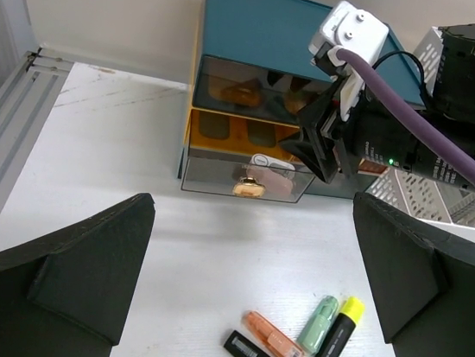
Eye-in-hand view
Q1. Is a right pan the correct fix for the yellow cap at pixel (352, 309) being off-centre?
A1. yes

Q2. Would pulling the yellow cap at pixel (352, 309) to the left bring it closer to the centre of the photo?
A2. yes

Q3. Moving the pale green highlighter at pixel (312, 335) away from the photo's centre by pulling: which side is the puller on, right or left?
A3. right

